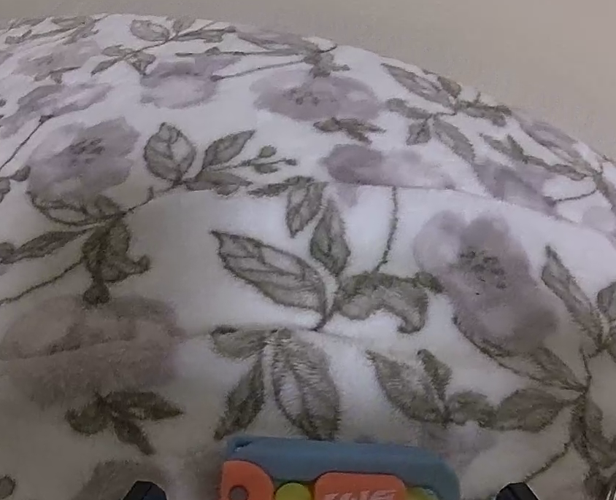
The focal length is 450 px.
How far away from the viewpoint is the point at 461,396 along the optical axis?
15.0cm

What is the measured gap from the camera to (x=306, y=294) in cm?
17.0

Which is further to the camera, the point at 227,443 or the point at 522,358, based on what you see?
the point at 522,358

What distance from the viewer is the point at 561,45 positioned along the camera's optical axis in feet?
0.901

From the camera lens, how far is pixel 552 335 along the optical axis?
17.5 centimetres

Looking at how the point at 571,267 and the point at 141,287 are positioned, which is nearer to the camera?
the point at 141,287

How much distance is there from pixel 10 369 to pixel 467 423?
0.167m

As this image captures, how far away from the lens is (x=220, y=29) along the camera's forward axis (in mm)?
328

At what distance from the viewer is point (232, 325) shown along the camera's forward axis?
15.7cm

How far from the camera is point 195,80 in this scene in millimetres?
269

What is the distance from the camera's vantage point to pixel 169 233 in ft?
0.600

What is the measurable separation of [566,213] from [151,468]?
248 millimetres

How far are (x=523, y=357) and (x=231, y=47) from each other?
0.278 metres

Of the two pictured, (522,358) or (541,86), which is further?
(541,86)

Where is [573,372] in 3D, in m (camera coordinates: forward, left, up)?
(0.164, -0.115, -0.047)

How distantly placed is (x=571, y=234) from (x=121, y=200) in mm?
228

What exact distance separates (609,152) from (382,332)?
28.6 centimetres

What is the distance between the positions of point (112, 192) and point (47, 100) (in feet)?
0.403

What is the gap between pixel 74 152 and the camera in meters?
0.216

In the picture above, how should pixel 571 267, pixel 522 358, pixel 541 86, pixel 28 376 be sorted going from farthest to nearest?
pixel 541 86
pixel 571 267
pixel 522 358
pixel 28 376

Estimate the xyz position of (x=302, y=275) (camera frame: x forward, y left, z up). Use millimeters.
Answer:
(176, 2, -10)

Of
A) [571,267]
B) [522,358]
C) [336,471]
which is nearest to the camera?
[336,471]

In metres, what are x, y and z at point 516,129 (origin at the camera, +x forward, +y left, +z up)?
(0.285, -0.141, 0.092)
